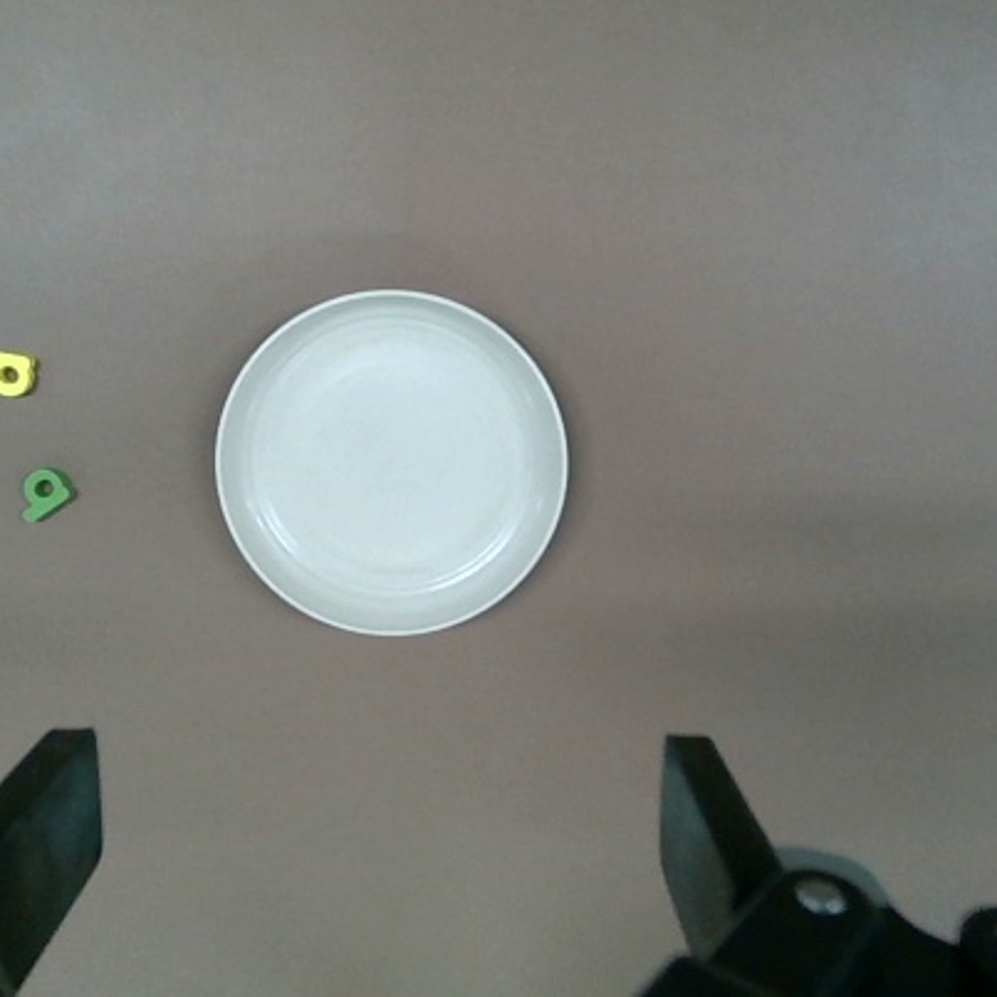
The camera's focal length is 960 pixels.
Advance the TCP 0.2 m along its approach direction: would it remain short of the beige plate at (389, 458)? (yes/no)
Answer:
yes
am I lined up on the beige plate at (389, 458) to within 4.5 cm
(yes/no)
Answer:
yes
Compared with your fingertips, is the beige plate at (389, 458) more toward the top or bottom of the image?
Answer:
top
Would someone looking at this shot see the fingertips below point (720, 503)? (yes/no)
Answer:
yes
